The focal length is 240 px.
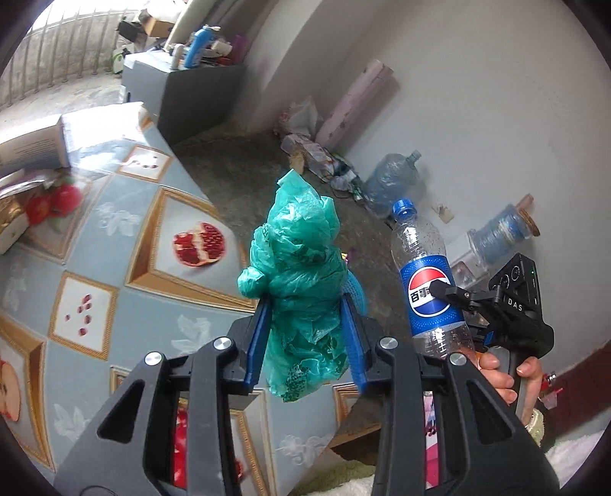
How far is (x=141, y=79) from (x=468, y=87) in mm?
1742

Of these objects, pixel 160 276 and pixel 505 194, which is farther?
pixel 505 194

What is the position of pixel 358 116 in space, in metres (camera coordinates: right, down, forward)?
(0.353, -0.869, 1.429)

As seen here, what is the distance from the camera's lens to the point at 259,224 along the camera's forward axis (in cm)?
92.8

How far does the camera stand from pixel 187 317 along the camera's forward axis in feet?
0.58

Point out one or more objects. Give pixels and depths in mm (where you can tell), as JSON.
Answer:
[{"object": "grey cabinet", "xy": [183, 95], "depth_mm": 732}, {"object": "large water jug", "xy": [390, 179]}, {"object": "crumpled green plastic bag", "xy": [302, 275], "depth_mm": 108}, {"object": "wall", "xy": [370, 121], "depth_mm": 1405}, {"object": "bottle", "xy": [428, 282], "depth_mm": 218}, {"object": "fruit-print cloth", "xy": [115, 244], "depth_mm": 170}]

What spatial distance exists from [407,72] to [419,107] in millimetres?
251

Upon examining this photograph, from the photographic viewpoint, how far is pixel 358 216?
1.34 m

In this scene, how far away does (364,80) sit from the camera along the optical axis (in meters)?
1.12

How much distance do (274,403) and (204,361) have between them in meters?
0.14

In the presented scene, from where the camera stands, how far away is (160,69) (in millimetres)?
555

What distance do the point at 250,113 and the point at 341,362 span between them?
54.56 inches

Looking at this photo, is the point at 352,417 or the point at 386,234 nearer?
the point at 352,417

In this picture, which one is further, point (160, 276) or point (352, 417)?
point (352, 417)

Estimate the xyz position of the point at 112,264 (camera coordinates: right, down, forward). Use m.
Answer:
(-0.178, 0.020, 0.159)

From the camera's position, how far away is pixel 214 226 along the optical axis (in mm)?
246

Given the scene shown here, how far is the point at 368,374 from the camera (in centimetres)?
6.6

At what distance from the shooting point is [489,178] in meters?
1.14
